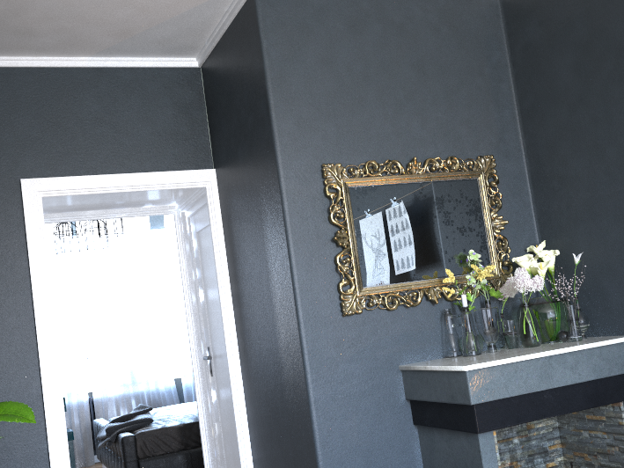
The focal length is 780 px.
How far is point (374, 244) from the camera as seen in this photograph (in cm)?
397

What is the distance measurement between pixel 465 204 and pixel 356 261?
737mm

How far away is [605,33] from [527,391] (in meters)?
1.78

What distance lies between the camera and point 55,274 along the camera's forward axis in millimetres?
8800

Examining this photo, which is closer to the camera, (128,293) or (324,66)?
(324,66)

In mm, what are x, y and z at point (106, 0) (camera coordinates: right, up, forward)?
(-1037, 1182, 3995)

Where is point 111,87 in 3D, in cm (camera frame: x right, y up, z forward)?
(-122, 89, 478)

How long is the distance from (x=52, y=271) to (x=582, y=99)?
21.6ft

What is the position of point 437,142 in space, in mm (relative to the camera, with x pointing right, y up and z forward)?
(683, 494, 4229)

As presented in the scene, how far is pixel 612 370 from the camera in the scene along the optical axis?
3680 mm

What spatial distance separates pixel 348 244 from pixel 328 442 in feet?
3.20

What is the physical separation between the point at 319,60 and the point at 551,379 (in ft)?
6.41

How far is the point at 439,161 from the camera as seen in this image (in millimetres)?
4215

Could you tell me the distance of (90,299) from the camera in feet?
29.3

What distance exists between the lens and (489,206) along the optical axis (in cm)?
425

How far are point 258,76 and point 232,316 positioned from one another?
5.05ft

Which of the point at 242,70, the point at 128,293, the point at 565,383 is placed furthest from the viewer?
the point at 128,293

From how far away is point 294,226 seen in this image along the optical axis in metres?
3.85

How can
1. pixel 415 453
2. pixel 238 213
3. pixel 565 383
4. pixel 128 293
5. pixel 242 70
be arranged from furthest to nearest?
pixel 128 293, pixel 238 213, pixel 242 70, pixel 415 453, pixel 565 383

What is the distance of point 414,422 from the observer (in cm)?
390

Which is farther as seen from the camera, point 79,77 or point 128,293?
point 128,293

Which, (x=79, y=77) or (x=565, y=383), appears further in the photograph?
(x=79, y=77)

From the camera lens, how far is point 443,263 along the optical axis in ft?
13.5
